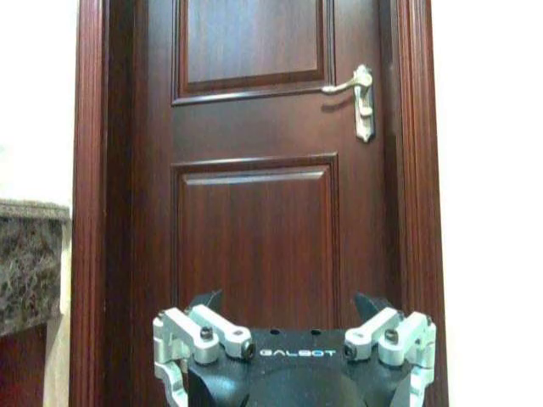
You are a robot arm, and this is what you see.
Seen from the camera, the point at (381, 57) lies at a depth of 67.8 cm.
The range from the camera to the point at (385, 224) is 65.6 cm.
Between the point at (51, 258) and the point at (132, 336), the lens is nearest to the point at (51, 258).
